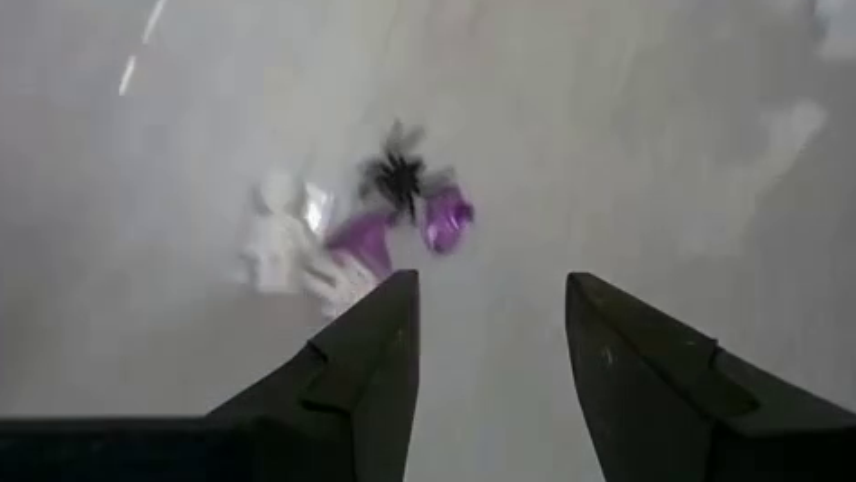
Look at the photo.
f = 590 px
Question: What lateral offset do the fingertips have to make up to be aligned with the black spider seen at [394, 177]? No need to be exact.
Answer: left: 1 inch

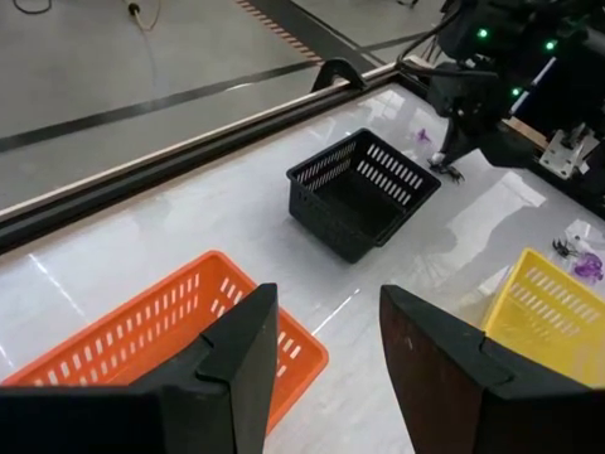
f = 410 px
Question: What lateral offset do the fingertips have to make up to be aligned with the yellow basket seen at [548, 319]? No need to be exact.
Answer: right: 10 inches

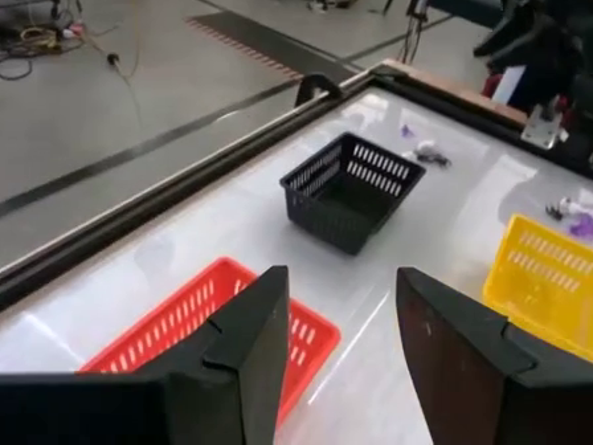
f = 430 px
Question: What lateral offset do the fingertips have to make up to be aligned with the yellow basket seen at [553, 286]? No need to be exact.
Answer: right: 10 inches

